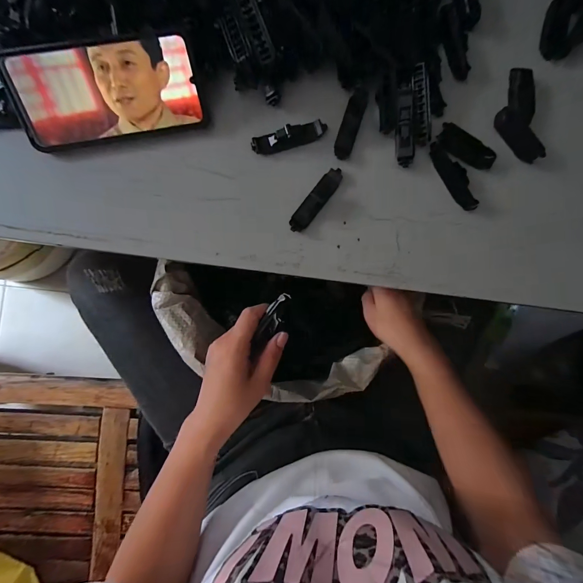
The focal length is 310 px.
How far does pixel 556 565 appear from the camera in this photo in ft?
0.771

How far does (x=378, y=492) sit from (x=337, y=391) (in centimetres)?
11.3

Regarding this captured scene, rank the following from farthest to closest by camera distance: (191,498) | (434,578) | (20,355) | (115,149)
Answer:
1. (20,355)
2. (115,149)
3. (191,498)
4. (434,578)

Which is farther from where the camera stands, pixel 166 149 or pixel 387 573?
pixel 166 149

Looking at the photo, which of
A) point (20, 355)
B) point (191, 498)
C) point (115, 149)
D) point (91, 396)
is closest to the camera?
point (191, 498)

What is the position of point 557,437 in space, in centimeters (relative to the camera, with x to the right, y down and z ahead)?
(46.9, 25.7, 54.2)

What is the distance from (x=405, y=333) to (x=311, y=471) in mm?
184

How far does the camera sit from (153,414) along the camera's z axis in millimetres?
438

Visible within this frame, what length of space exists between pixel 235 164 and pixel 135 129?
100 millimetres

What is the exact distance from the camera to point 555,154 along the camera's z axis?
1.146ft

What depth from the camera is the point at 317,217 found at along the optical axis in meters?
0.332

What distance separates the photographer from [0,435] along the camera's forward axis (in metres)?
0.556

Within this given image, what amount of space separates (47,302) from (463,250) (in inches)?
43.86

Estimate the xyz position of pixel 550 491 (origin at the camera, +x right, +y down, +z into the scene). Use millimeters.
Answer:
(415, 319, 493)

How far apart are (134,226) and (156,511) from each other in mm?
277

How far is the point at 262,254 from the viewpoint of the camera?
0.329 metres

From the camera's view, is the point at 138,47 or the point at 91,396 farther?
the point at 91,396

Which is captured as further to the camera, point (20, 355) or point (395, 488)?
point (20, 355)

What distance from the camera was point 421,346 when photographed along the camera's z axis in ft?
1.145

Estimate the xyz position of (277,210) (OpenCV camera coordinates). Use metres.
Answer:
(-0.014, -0.086, 0.333)

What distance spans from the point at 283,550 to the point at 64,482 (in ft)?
1.756

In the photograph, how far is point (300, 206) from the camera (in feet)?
1.084

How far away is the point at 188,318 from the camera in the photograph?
0.407m
